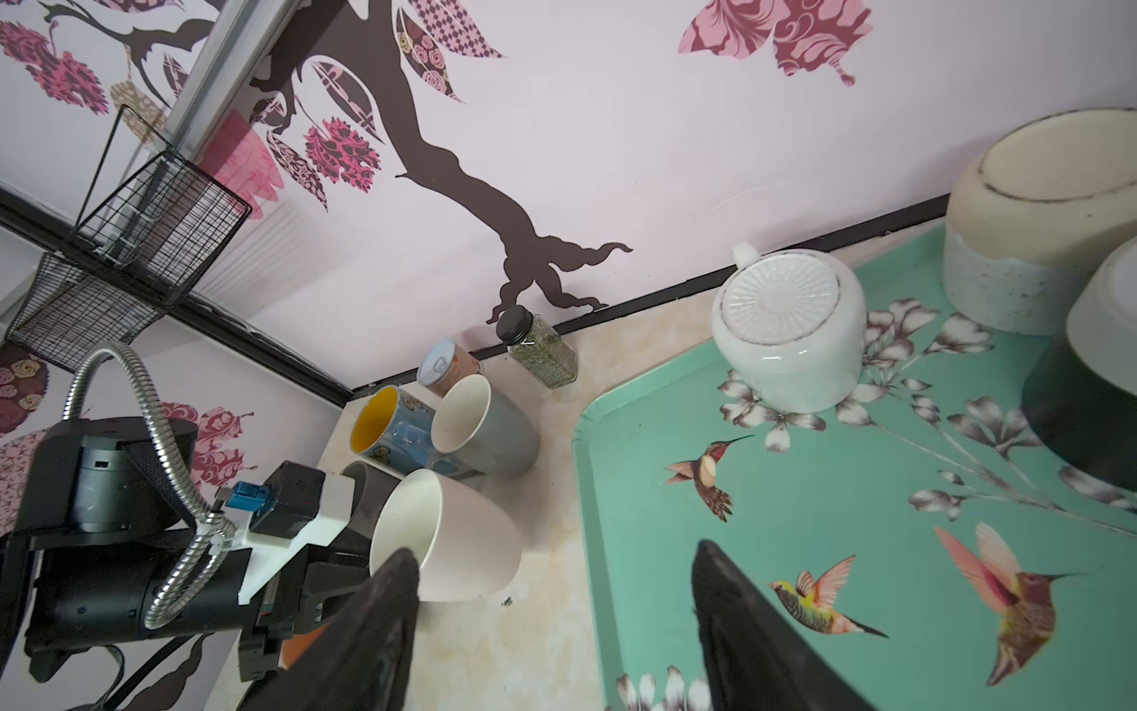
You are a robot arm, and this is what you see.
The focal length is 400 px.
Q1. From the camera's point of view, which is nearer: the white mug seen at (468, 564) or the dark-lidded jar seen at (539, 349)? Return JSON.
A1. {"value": "white mug"}

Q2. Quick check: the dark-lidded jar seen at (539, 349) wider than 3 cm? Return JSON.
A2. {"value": true}

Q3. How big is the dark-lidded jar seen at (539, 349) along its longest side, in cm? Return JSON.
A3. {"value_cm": 11.1}

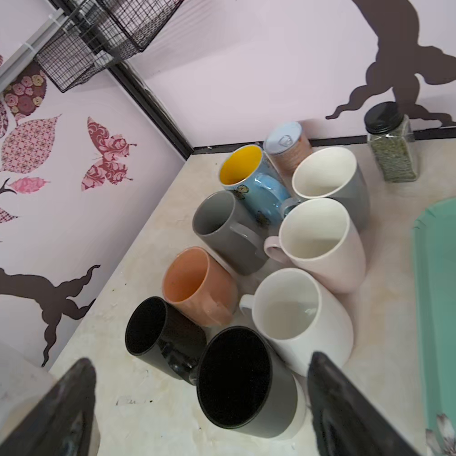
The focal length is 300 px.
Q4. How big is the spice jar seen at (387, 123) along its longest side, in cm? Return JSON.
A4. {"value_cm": 10.8}

